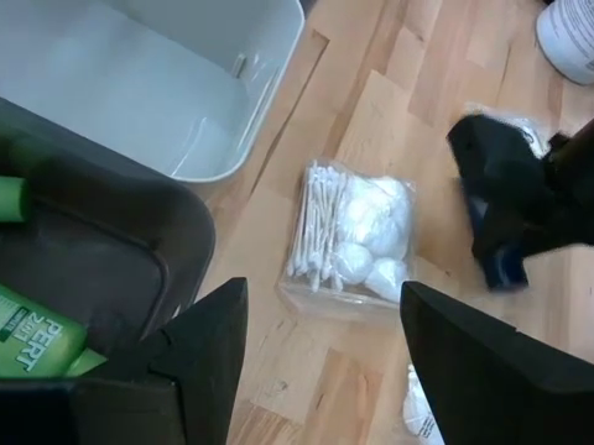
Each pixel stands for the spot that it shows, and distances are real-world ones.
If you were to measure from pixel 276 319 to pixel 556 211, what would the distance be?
19.2 centimetres

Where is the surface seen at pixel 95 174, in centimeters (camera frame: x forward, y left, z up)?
(17.4, 8.9, 2.1)

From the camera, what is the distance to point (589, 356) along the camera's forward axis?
13.53 inches

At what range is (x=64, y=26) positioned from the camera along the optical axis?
0.816 ft

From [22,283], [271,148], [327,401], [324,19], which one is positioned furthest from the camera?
[324,19]

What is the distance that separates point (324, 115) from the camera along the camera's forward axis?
312mm

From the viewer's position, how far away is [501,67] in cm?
42.8

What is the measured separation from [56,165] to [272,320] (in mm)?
144

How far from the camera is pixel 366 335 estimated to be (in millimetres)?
267

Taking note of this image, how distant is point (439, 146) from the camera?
0.35 metres

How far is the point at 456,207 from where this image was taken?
1.107 feet

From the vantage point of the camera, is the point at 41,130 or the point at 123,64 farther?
the point at 123,64

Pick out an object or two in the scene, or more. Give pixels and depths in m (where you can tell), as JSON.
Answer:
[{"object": "dark bin", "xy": [156, 241], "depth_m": 0.220}, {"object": "empty white bin", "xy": [262, 74]}]

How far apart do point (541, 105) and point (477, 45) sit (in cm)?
9.7

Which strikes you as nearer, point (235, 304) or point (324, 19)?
point (235, 304)

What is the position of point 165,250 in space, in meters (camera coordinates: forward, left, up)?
(0.223, 0.074, -0.016)

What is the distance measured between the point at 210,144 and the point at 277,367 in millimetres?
148

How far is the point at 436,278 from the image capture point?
305mm
